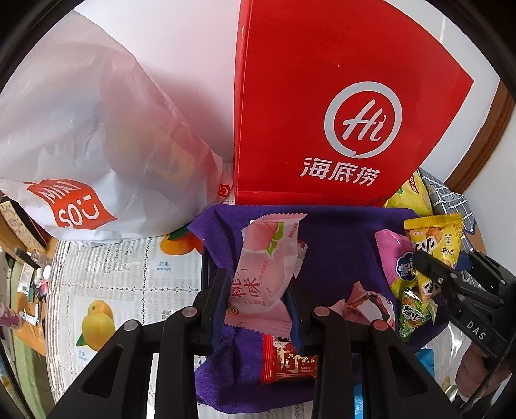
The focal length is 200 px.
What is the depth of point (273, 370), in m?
0.15
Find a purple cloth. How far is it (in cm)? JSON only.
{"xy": [335, 238], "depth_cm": 24.6}
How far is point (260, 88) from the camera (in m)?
0.12
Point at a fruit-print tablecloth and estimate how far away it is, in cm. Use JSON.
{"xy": [123, 284], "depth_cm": 18.6}
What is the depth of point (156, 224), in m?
0.18
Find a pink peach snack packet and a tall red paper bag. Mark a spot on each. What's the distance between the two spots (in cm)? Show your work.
Pink peach snack packet: pixel (264, 267), depth ≈ 9.5 cm
Tall red paper bag: pixel (339, 129), depth ≈ 14.8 cm
Difference across the image ≈ 12.5 cm
Depth difference = 14.8 − 9.5 = 5.3 cm
Distance = √(difference across the image² + depth difference²) = √(12.5² + 5.3²) = 13.6 cm
